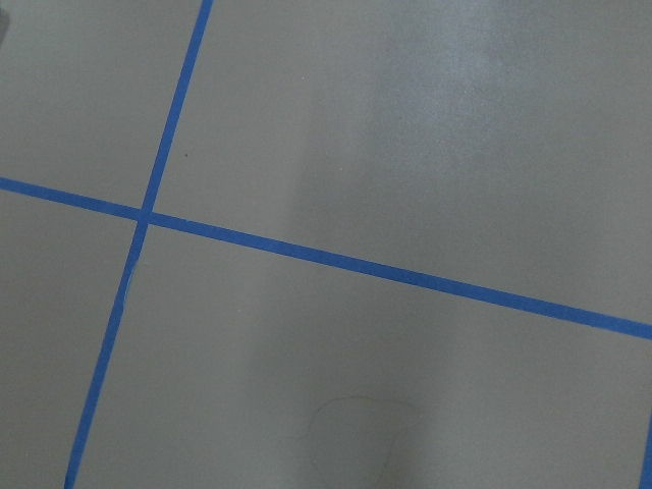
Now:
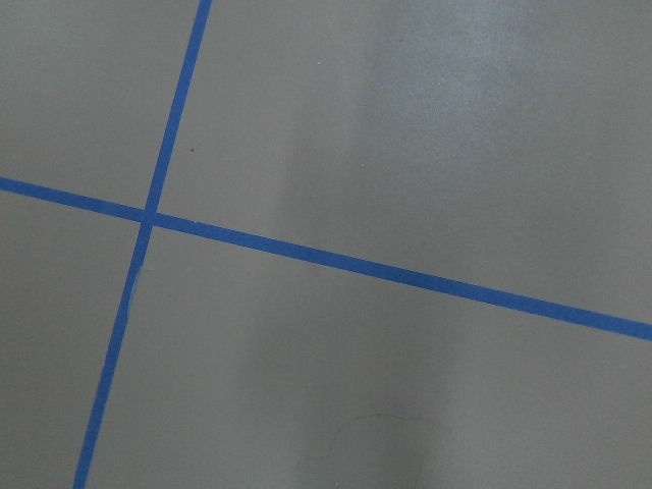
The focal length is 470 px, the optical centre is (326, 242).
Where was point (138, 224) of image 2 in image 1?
[134, 222]
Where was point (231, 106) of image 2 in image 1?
[222, 115]
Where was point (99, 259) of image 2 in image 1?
[98, 254]
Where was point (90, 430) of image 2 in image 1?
[85, 414]
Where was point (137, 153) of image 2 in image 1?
[135, 157]
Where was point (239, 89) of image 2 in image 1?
[230, 100]
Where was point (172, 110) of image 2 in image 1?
[168, 119]
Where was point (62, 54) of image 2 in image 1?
[69, 68]
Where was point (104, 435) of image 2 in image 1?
[98, 418]
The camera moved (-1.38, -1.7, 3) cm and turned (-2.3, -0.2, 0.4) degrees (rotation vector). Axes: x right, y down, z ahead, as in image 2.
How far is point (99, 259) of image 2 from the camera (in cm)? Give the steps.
Same point in image 1: (98, 254)
Lens distortion: small
Without the rotation = (98, 254) rotated by (2.3, 0.2, -0.4) degrees = (100, 237)
Shift in y = 237 - 259 = -22 px
Pixels from centre = 237 - 242 = -5 px
Depth = (focal length · move down - pixels from centre · move ahead) / shift = (470 · (-1.7) - (-5) · 3) / (-22) = (-799 - (-15)) / (-22) = -784 / (-22) = 35.6 cm
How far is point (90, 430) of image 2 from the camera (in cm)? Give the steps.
Same point in image 1: (85, 414)
Lens distortion: small
Without the rotation = (85, 414) rotated by (2.3, 0.2, -0.4) degrees = (91, 394)
Shift in y = 394 - 430 = -36 px
Pixels from centre = 394 - 242 = 152 px
Depth = (focal length · move down - pixels from centre · move ahead) / shift = (470 · (-1.7) - 152 · 3) / (-36) = (-799 - 456) / (-36) = -1255 / (-36) = 34.9 cm
